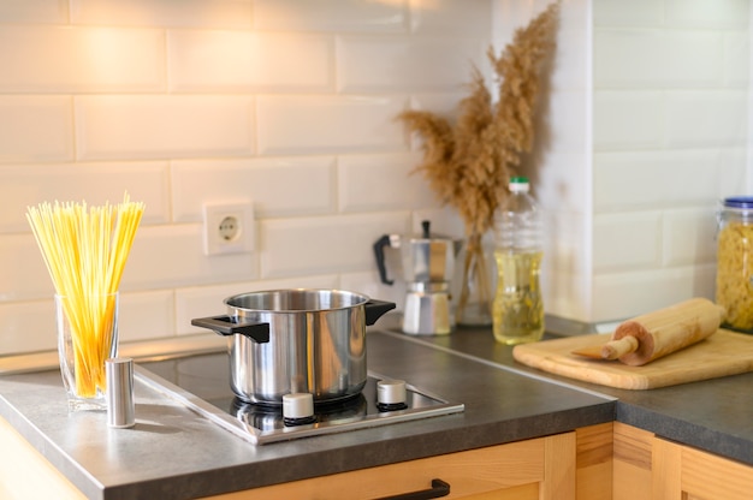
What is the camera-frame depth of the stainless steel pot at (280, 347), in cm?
142.6
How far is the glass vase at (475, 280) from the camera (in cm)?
205.7
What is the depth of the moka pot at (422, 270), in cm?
196.4
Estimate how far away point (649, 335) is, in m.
1.653
